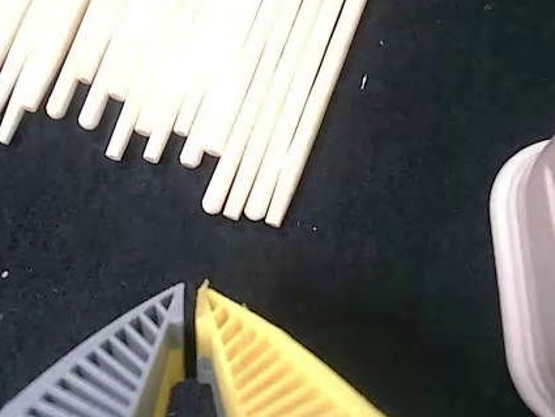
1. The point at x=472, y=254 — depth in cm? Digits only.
15.5
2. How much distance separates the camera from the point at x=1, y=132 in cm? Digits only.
16.8
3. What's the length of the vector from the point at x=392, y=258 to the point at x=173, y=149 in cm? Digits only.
6.6
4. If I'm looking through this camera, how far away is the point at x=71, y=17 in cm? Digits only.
17.5
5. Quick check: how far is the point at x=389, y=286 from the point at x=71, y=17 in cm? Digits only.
12.1
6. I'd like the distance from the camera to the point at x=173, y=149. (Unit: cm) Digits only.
16.5
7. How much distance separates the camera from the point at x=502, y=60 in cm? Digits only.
17.0
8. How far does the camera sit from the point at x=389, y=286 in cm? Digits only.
15.4
